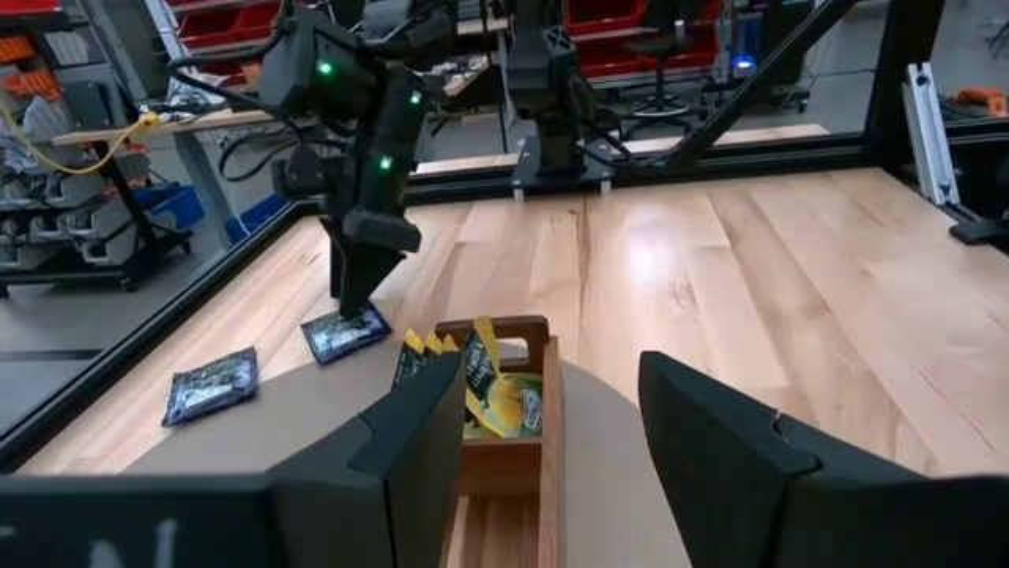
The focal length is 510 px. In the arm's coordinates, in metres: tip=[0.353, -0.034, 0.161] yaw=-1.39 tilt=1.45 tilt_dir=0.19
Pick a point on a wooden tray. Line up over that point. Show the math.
Wooden tray: at (506, 530)
Spot straight below the gripper: below the picture
Error right in the picture: about -0.028 m
Error up in the picture: about 0.083 m
Picture right, in the arm's axes = (cos(yaw), sin(yaw)) = (cos(-1.39), sin(-1.39)) = (0.180, -0.984)
Picture up, in the arm's axes = (-sin(yaw), cos(yaw)) = (0.984, 0.180)
Move = error right * picture right + error up * picture up = -0.028 * (0.180, -0.984) + 0.083 * (0.984, 0.180) = (0.077, 0.042) m
Target = tip + move = (0.353, -0.034) + (0.077, 0.042) = (0.430, 0.008) m
Distance to move = sqrt(0.077^2 + 0.042^2) = 0.088 m
Lined up before the move (within 0.02 m)? 0.088 >= 0.02, so no
